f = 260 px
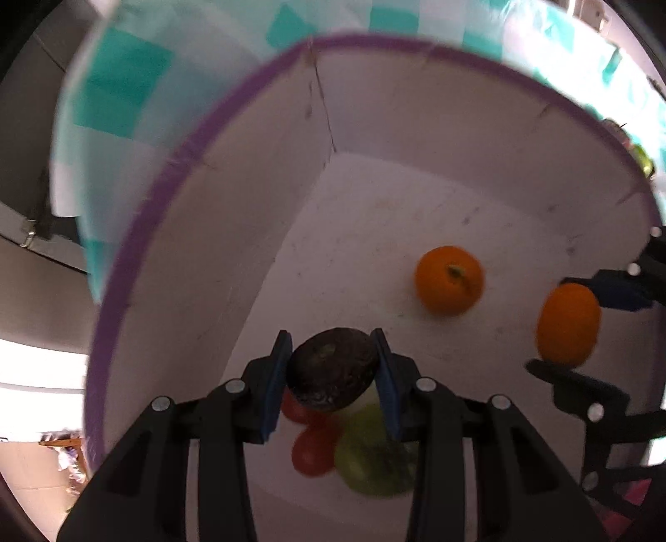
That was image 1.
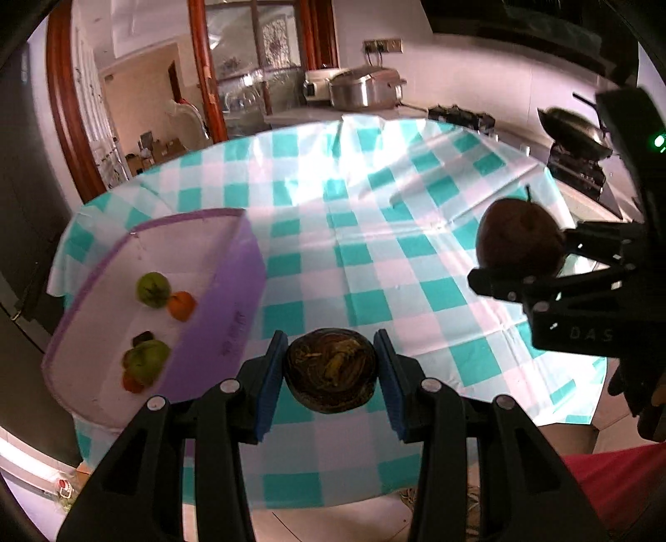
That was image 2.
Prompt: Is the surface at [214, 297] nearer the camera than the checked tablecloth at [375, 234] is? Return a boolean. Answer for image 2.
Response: True

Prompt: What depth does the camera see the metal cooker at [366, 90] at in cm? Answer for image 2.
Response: 86.5 cm

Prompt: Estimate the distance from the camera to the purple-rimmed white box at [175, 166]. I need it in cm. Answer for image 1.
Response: 9.1 cm

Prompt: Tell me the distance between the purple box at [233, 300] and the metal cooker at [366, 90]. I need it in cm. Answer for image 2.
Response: 102.9 cm

